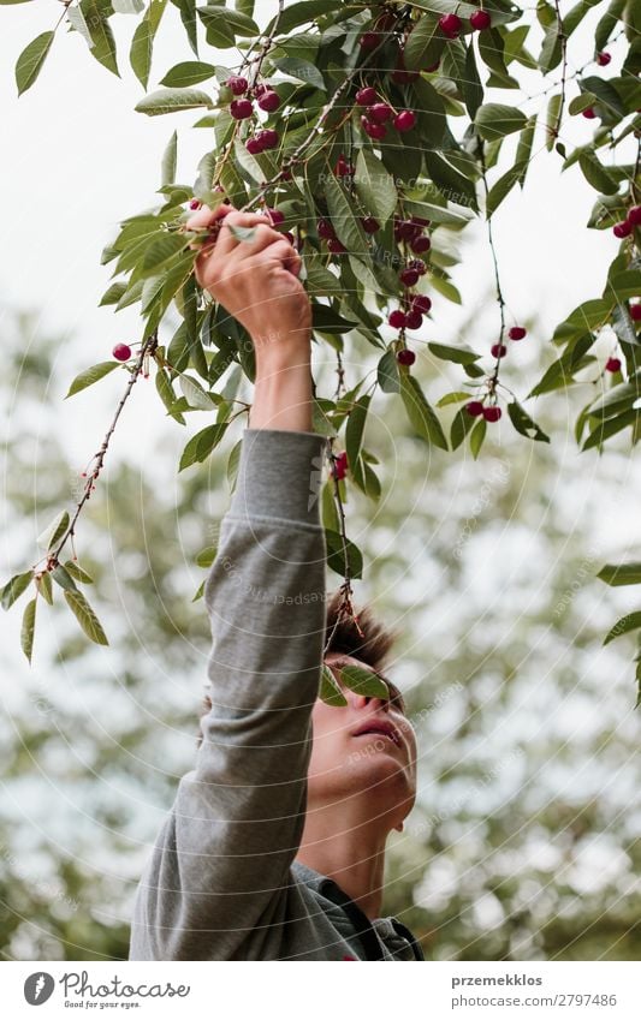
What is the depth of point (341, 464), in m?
2.39
